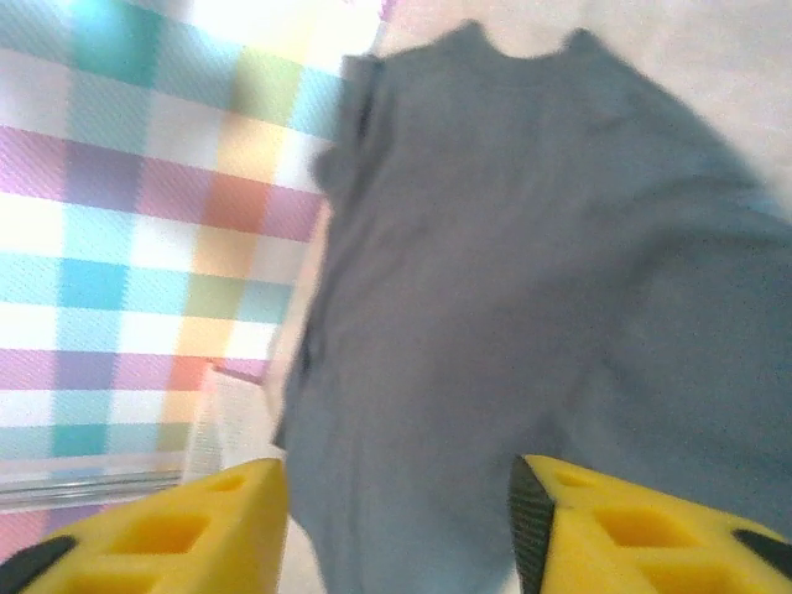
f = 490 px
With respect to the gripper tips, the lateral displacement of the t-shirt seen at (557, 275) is 0.115 m to the right.
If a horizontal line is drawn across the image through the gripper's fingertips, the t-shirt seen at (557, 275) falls above it.
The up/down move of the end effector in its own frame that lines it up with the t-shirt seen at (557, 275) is 0.064 m down.
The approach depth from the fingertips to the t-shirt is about 0.248 m.
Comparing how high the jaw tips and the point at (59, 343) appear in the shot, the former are lower.
